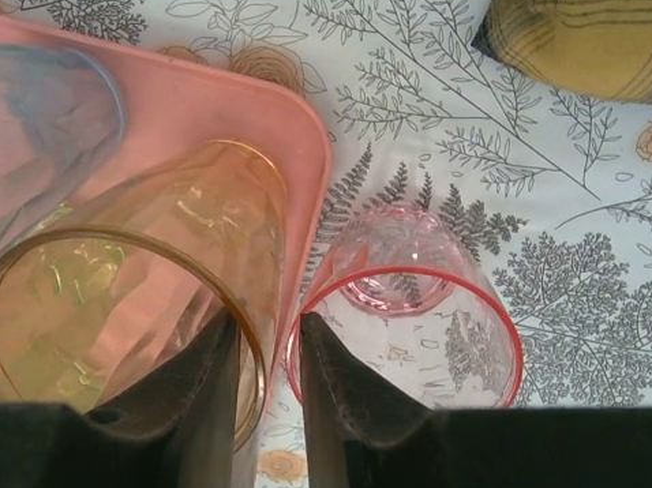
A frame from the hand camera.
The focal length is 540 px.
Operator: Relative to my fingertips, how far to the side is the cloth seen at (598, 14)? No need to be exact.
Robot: Right by 10 cm
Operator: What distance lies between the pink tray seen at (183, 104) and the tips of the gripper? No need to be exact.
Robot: Roughly 14 cm
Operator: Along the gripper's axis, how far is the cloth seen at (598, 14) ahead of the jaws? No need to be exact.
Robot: Roughly 8 cm
